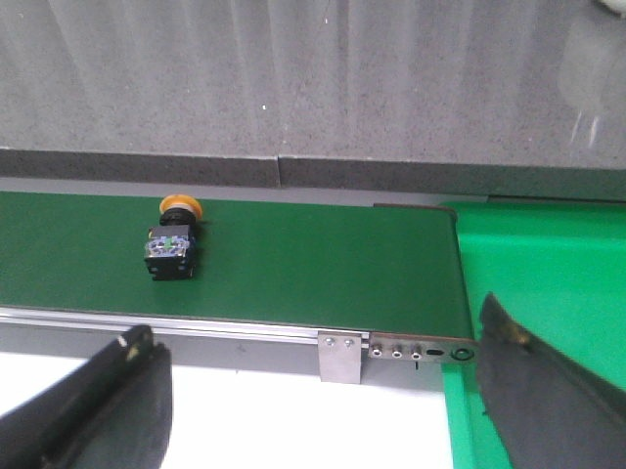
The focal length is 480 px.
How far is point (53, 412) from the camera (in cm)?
7.6
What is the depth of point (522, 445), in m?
0.094
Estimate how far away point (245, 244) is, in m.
0.438
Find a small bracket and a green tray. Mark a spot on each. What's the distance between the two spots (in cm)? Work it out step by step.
Small bracket: at (337, 349), depth ≈ 37.5 cm
Green tray: at (551, 261), depth ≈ 50.3 cm
Difference in the image plane ≈ 23.6 cm
Depth difference = 50.3 − 37.5 = 12.8 cm
Straight-line distance = √(difference in the image plane² + depth difference²) = √(23.6² + 12.8²) = 26.8 cm
